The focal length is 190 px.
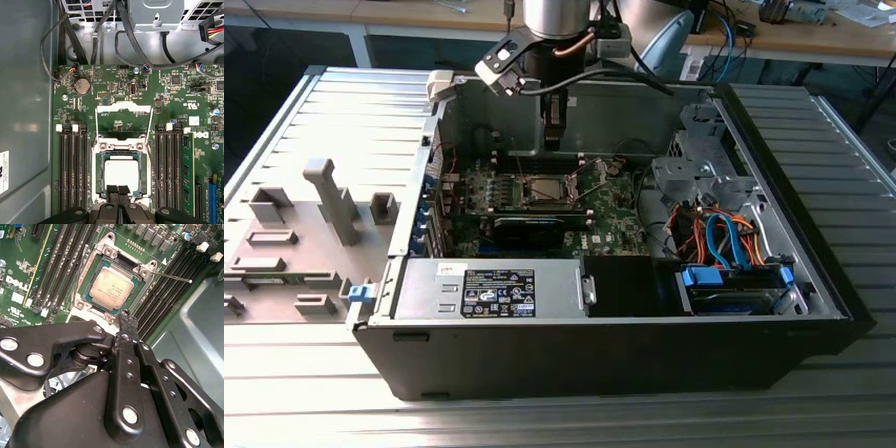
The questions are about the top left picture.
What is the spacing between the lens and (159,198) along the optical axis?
0.23m

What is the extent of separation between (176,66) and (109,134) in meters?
0.13

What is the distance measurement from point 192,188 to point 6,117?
0.662 feet

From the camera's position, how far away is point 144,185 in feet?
0.78

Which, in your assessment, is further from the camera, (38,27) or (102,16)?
(102,16)

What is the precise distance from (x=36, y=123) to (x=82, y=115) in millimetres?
65

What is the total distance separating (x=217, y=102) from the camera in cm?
24.5

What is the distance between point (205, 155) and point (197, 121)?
45 millimetres

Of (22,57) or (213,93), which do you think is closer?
(22,57)

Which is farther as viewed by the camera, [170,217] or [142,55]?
[142,55]

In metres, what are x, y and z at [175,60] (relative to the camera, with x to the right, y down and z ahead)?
(0.088, -0.072, 0.262)

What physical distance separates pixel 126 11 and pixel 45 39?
0.10m

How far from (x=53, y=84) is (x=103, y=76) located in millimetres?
69

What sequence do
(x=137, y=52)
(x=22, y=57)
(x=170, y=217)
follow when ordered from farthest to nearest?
(x=137, y=52)
(x=22, y=57)
(x=170, y=217)

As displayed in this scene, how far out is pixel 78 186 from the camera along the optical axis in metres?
0.23

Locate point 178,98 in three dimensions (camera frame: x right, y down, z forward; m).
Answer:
(0.086, -0.017, 0.245)

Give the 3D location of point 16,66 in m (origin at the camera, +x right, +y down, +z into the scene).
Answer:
(-0.081, -0.039, 0.152)

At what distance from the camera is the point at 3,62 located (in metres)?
0.13

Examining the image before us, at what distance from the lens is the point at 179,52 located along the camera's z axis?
263 millimetres

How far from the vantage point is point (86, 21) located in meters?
0.26

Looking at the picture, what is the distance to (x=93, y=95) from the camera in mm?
245

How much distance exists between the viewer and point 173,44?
263 millimetres

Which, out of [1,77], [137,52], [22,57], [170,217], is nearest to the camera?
[170,217]
